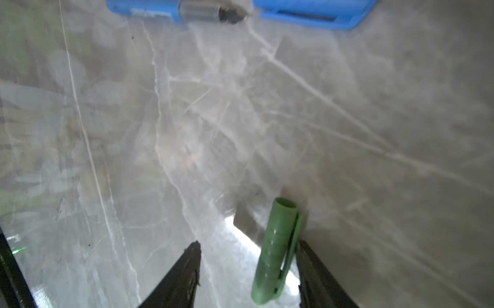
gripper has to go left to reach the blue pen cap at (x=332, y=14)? no
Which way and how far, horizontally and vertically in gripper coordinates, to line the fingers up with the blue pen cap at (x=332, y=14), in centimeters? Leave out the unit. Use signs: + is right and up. [3.9, 10.6]
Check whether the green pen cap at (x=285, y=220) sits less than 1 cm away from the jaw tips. no
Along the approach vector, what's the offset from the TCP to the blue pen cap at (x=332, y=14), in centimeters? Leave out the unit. 3.6
